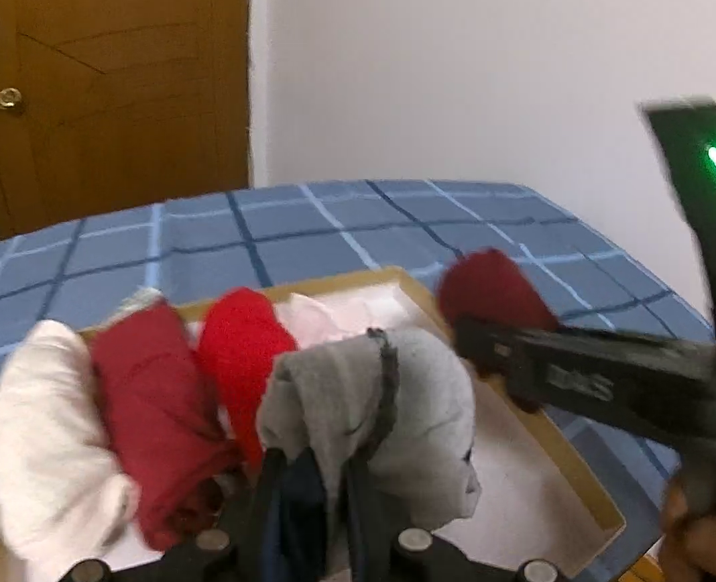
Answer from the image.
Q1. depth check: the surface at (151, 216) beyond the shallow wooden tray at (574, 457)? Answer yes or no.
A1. yes

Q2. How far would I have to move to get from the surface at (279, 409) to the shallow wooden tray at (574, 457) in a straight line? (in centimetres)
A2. 18.2 cm

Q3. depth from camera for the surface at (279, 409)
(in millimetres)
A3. 105 mm

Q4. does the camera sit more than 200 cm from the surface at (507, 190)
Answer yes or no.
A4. no

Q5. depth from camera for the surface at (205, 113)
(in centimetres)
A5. 120.3 cm

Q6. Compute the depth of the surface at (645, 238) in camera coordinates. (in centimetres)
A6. 58.7 cm

